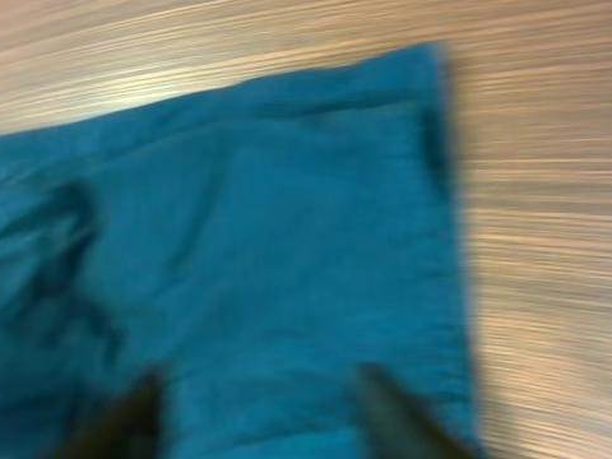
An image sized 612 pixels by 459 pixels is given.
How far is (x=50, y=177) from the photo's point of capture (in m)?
0.309

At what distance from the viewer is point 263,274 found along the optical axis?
0.812 ft

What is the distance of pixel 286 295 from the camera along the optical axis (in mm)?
243

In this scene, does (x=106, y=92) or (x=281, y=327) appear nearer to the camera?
(x=281, y=327)

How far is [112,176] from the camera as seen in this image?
0.289m

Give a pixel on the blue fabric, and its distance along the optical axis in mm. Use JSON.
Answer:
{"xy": [223, 218], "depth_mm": 257}

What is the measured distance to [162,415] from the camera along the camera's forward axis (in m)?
0.075

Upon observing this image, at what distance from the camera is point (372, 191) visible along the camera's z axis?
0.751 feet

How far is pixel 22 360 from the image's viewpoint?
0.294 meters

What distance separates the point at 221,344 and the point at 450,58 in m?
0.210

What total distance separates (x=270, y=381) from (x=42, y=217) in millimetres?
219

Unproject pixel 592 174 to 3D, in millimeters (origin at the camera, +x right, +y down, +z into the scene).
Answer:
(132, -26, 202)

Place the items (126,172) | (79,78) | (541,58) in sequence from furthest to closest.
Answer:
1. (79,78)
2. (126,172)
3. (541,58)

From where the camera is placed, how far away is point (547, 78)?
0.683 feet

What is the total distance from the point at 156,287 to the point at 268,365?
9.5cm

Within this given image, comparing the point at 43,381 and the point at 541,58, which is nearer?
the point at 541,58

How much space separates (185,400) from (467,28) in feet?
0.895

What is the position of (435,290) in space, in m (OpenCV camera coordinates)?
(0.066, 0.031, 0.220)
